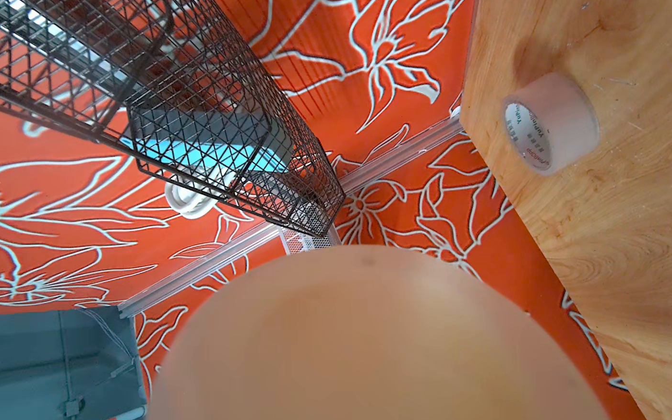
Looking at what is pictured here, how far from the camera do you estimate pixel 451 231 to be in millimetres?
696

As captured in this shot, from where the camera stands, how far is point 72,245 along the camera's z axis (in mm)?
542

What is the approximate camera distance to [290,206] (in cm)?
34.4

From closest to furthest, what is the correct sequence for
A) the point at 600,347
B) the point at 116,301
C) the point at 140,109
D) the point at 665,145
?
the point at 665,145
the point at 140,109
the point at 600,347
the point at 116,301

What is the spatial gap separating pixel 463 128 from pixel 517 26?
39.4cm

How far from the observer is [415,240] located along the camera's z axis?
2.348ft

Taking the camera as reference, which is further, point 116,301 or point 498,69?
point 116,301

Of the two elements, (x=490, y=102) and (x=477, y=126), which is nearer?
(x=490, y=102)

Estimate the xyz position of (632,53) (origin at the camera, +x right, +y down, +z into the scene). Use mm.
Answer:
(224, -110, 223)

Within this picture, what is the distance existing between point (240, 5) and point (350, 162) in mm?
417

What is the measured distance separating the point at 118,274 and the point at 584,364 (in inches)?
36.52

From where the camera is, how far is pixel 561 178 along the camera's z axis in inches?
15.80

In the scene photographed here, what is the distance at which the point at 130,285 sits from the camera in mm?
778

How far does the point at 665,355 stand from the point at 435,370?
1.490 ft

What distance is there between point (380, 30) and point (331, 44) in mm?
69

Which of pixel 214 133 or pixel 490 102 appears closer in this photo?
pixel 214 133

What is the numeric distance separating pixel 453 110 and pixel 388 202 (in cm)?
24.1

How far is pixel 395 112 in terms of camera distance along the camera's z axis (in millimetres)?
606

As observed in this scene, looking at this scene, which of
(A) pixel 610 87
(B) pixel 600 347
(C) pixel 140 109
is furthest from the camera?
(B) pixel 600 347

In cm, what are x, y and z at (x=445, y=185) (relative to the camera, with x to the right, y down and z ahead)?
(25.1, -5.4, 72.1)

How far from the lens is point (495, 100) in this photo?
47.0 centimetres

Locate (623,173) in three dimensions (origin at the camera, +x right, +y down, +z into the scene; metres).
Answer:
(0.277, -0.033, 0.290)

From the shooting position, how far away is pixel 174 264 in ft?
2.568
